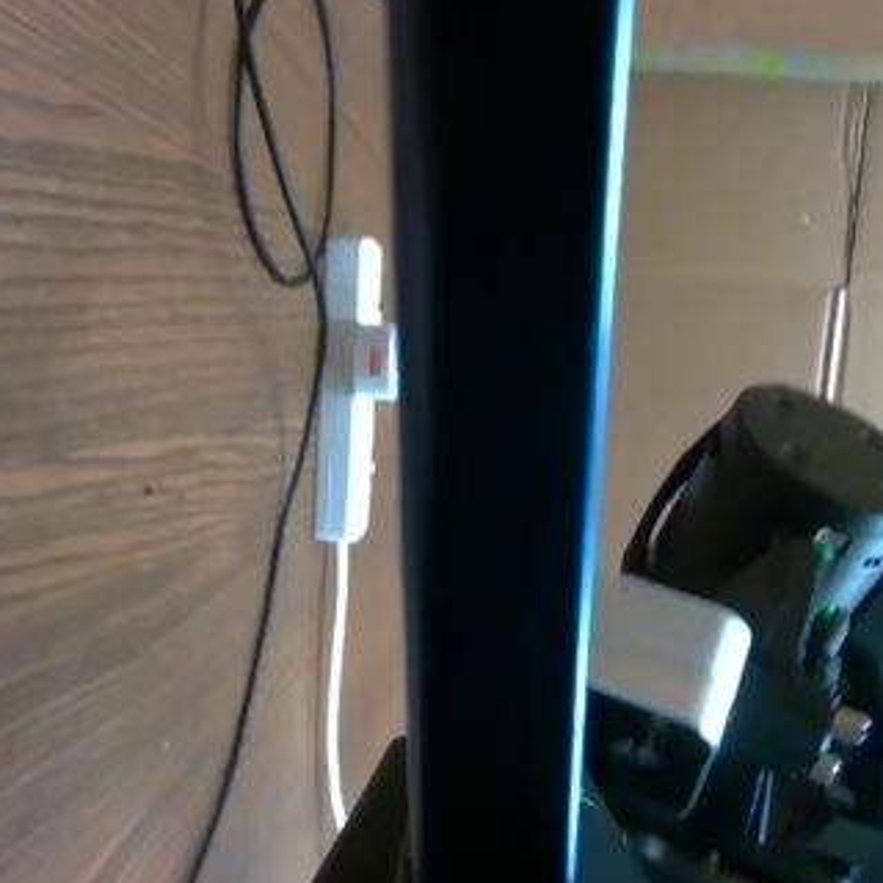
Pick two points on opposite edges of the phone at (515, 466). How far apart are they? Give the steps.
Actual span ≈ 1.1 cm
Edges: (404, 466), (600, 466)
Span in pixels = 600 − 404 = 196 px
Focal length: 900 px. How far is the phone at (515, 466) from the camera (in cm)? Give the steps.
Distance from the camera = focal length × actual span / span in pixels = 900 × 1.1 / 196 = 5.1 cm
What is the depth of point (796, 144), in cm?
93.6
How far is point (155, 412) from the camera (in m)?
0.37
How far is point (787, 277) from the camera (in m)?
0.95
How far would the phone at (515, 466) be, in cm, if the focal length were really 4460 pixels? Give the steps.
Distance from the camera = focal length × actual span / span in pixels = 4460 × 1.1 / 196 = 25.0 cm
